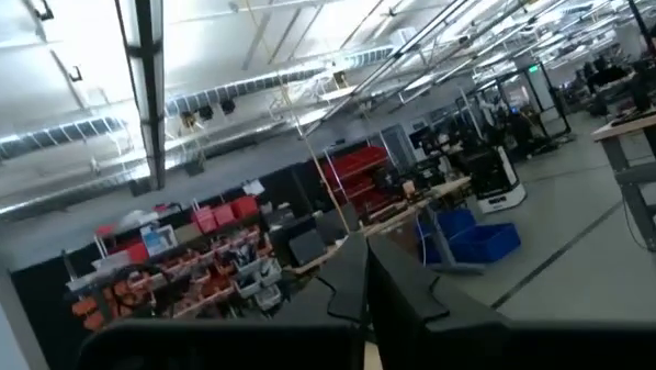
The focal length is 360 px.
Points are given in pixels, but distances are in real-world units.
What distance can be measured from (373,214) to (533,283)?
49.63 inches

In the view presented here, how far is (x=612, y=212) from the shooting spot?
2947 millimetres

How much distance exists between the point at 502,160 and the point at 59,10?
178.56 inches

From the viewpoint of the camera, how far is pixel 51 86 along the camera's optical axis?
3.132m

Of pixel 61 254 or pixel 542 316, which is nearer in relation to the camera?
pixel 542 316

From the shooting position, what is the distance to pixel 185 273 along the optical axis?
7.371 ft

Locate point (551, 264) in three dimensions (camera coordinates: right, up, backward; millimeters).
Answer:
(1639, -580, -2576)

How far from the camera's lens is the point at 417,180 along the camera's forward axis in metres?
3.288

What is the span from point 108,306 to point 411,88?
426.4 centimetres

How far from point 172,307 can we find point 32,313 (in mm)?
2554

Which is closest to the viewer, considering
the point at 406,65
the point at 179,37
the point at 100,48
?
the point at 100,48

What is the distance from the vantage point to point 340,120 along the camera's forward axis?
484.0 cm

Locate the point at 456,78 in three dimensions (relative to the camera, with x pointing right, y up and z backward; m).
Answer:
(1.809, 1.493, -4.965)

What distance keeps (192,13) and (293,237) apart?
2.055 metres

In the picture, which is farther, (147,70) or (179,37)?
(179,37)

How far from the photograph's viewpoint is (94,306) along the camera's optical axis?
2.312m

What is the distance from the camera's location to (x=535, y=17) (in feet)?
15.514

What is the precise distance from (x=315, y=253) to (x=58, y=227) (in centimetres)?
351.4

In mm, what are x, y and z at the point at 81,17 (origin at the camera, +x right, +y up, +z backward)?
(-1787, 1217, -2559)

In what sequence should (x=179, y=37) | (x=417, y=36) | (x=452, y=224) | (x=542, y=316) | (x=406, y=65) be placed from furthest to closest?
1. (x=406, y=65)
2. (x=417, y=36)
3. (x=452, y=224)
4. (x=179, y=37)
5. (x=542, y=316)

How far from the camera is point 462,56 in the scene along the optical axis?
4.902 meters

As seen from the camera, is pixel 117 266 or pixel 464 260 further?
pixel 464 260

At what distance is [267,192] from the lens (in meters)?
4.596
